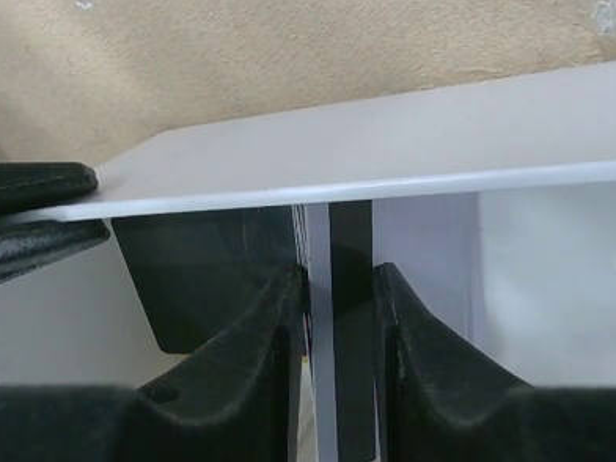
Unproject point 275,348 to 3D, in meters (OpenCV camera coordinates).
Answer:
(-0.005, 0.018, 0.095)

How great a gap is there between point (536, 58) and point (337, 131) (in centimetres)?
5.8

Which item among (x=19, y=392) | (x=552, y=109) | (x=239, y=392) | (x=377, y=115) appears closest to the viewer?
(x=19, y=392)

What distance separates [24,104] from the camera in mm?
222

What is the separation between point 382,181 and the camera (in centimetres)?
9.5

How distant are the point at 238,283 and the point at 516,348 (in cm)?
9.0

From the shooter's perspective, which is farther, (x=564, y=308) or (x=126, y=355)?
(x=126, y=355)

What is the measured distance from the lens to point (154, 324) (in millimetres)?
216

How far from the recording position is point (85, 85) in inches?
8.20

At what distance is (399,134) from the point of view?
121 mm

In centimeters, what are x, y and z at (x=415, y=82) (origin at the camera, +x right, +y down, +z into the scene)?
(3.0, -4.1, 16.8)

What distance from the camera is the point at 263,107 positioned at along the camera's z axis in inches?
7.40

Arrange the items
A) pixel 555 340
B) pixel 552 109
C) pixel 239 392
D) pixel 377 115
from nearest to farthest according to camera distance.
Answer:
pixel 239 392 → pixel 552 109 → pixel 377 115 → pixel 555 340

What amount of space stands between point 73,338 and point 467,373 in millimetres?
139

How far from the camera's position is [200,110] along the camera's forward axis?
0.196 m

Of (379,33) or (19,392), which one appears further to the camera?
(379,33)

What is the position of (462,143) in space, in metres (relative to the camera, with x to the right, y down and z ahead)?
(0.027, -0.015, 0.104)

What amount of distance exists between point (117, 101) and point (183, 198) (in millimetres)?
110

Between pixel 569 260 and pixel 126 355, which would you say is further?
pixel 126 355

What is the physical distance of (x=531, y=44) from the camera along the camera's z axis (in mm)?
152

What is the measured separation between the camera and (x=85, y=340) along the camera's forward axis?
19.0cm

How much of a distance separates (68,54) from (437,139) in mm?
145

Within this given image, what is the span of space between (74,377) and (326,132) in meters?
0.109
